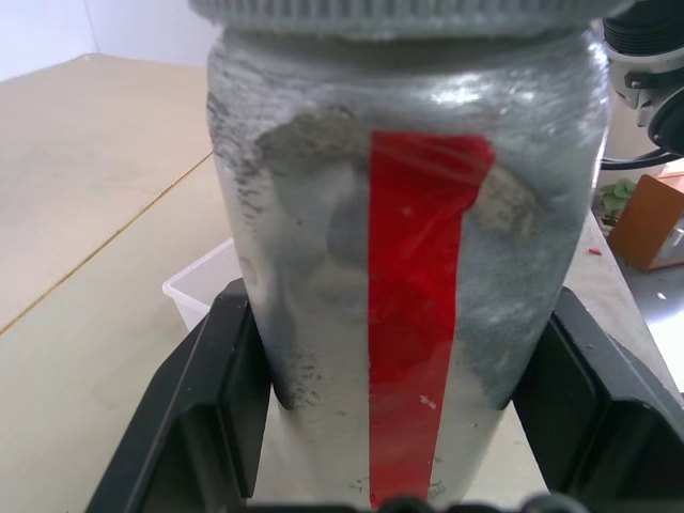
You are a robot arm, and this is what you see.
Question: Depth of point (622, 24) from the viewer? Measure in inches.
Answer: 8.4 inches

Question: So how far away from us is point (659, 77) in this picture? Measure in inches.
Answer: 8.8 inches

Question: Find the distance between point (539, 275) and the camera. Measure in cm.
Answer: 5.8 centimetres

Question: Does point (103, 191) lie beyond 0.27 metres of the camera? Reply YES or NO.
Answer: YES

